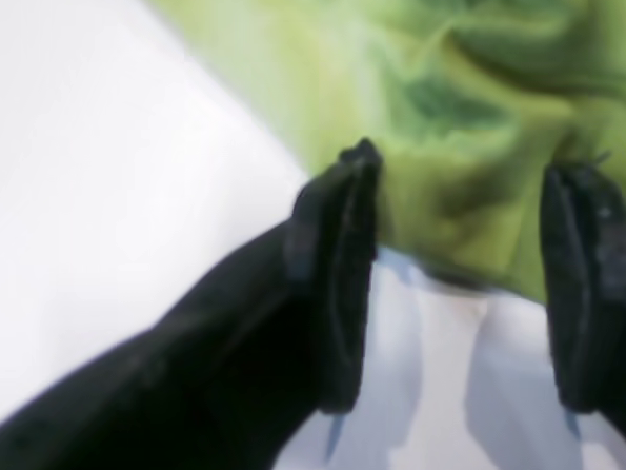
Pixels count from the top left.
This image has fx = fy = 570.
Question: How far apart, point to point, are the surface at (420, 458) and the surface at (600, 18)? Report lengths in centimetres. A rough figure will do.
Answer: ~10 centimeters.

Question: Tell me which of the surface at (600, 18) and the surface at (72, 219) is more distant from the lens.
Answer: The surface at (72, 219).

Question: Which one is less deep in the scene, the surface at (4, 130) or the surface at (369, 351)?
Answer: The surface at (369, 351).

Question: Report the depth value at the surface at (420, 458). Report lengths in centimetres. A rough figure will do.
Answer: ~12 centimeters.

